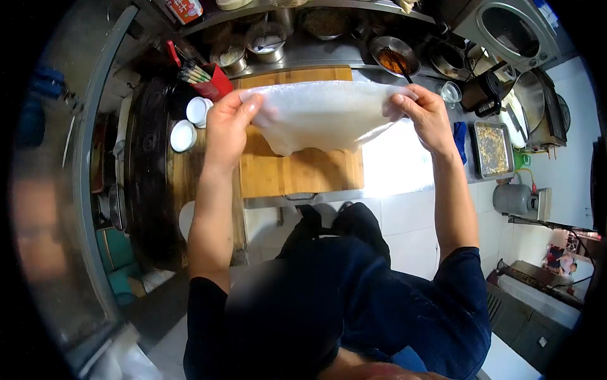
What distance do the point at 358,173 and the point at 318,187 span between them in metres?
0.151

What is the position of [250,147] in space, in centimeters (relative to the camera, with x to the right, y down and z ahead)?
(-20.6, -13.4, 64.6)

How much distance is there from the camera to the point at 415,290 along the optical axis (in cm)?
24.4

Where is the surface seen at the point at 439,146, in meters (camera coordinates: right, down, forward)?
(0.209, -0.063, 0.258)

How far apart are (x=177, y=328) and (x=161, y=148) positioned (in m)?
0.650

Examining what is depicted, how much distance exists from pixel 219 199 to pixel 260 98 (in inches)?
6.61

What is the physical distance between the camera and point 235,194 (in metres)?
0.662

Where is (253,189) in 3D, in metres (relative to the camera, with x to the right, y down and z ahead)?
(-0.201, 0.012, 0.675)

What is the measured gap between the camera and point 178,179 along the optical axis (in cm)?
65.6

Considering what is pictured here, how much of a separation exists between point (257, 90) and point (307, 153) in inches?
16.80

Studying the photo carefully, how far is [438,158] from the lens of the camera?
0.287 m

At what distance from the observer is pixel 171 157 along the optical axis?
0.649 metres

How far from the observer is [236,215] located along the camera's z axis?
653mm

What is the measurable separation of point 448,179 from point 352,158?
1.323ft

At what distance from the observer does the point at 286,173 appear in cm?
67.1

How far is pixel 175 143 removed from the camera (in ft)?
1.948

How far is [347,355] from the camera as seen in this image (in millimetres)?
152
